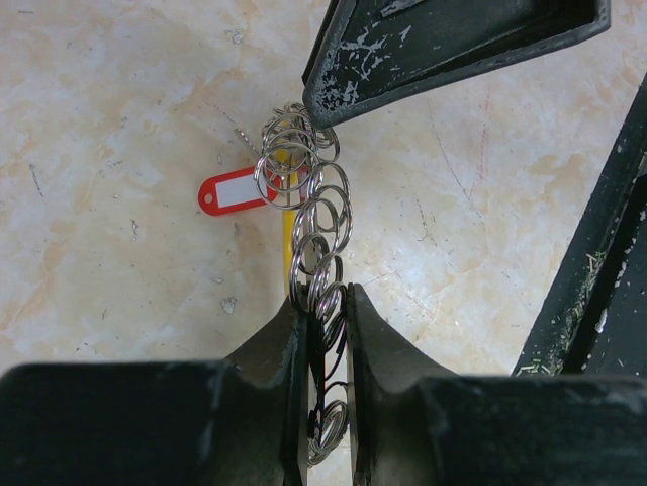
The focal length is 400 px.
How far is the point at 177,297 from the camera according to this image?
208 millimetres

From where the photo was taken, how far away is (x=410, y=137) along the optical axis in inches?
10.46

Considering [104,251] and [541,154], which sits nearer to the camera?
[104,251]

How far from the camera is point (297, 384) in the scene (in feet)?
0.252

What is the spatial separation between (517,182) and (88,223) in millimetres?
271

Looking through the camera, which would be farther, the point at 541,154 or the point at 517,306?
the point at 541,154

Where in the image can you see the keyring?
[313,213]

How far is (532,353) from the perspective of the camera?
0.872 feet

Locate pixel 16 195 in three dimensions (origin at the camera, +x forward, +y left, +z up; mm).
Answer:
(202, 162, 25)

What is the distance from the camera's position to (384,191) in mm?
251

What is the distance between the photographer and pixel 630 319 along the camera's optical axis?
268 mm

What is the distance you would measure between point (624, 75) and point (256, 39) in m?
0.306

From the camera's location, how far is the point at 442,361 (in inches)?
9.20

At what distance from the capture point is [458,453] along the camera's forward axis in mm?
30

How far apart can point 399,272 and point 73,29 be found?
24.1 cm

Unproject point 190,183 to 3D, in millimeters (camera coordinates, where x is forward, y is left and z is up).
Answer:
(224, 79, 34)

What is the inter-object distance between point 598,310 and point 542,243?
62 millimetres

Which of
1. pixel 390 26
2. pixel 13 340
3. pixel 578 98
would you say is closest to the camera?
pixel 390 26

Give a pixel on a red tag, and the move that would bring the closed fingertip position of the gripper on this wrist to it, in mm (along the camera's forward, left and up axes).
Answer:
(235, 190), offset (63, 51, 47)
